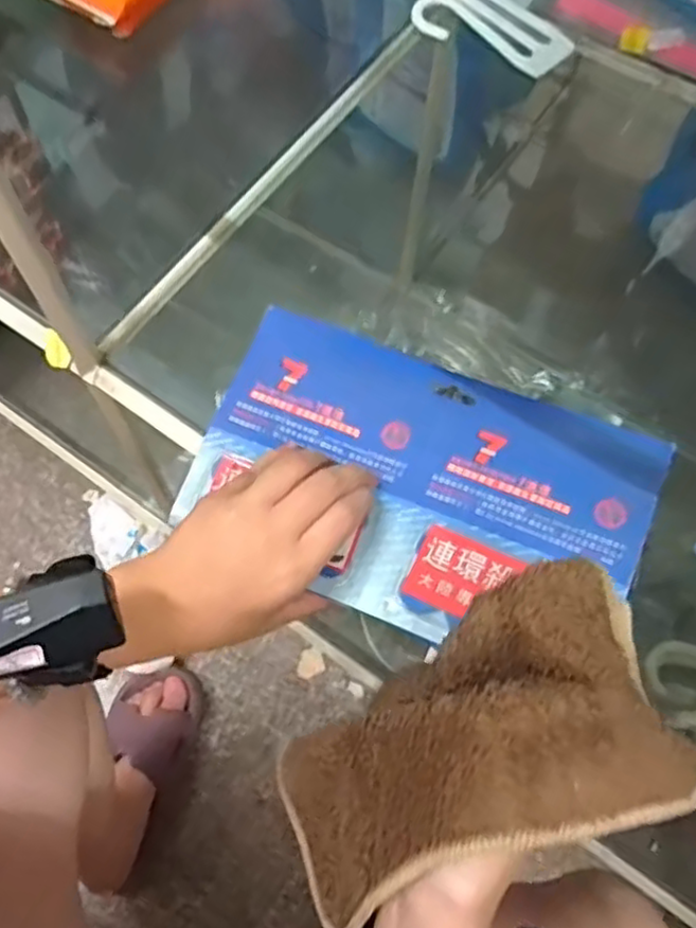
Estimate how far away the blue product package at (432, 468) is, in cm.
39.2
